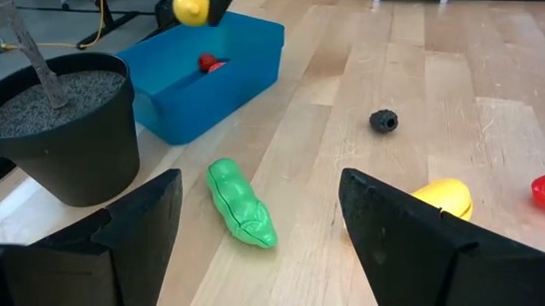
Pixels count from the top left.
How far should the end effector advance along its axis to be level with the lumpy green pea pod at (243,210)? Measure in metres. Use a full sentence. Ignoring sideways offset, the lumpy green pea pod at (243,210) is ahead of the fingertips along the gripper's pointing direction by 0.10 metres.
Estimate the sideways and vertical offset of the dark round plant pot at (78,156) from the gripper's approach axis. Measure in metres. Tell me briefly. You'd move 0.12 metres to the left and 0.04 metres down.
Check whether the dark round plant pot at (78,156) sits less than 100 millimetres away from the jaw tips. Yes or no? no
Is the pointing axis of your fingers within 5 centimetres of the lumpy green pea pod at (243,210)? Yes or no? no
